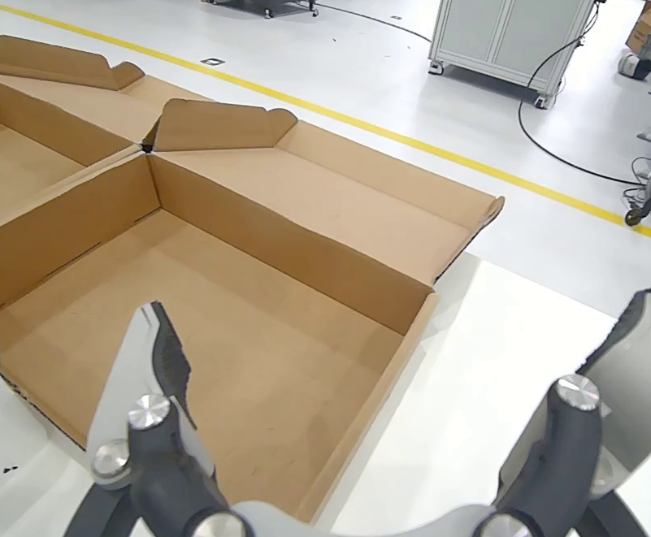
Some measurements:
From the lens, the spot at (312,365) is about 0.33 m away.
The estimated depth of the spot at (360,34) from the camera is 3.34 m.
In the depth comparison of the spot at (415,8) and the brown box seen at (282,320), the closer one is the brown box seen at (282,320).
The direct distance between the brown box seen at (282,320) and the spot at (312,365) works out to 0.05 m.
